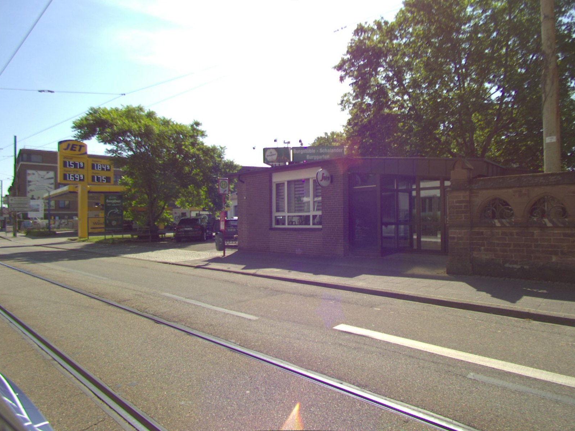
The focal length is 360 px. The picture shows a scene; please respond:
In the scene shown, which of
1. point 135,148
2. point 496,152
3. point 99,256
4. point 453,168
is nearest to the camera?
point 453,168

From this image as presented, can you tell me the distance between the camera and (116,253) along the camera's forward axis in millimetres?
18531

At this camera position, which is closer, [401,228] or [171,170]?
[401,228]

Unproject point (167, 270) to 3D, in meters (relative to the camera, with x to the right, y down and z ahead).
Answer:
(-3.82, 1.70, 11.53)

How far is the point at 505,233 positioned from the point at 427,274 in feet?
6.51

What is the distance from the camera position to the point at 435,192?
12.8 meters

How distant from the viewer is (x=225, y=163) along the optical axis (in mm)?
27118

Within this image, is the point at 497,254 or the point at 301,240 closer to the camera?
the point at 497,254

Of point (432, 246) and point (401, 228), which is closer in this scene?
point (401, 228)

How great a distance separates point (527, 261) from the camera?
7.68 meters

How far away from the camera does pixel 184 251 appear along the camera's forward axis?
18.1 meters

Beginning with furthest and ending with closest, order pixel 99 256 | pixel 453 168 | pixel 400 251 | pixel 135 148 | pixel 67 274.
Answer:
pixel 135 148 > pixel 99 256 > pixel 400 251 > pixel 67 274 > pixel 453 168

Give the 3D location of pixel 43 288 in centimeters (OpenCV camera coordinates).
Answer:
(-562, 165, 842)

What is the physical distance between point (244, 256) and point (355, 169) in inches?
220

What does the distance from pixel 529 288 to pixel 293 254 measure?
8232mm

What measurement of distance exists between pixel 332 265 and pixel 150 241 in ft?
54.9

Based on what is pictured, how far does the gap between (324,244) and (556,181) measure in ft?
23.6

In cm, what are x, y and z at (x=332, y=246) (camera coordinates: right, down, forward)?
(161, 106, 1262)

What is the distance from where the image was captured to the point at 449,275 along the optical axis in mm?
8579

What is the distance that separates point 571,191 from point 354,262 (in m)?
5.94

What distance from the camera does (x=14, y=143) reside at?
41.2m

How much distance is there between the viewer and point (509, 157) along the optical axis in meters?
27.5

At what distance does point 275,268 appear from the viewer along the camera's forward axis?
10.9 m
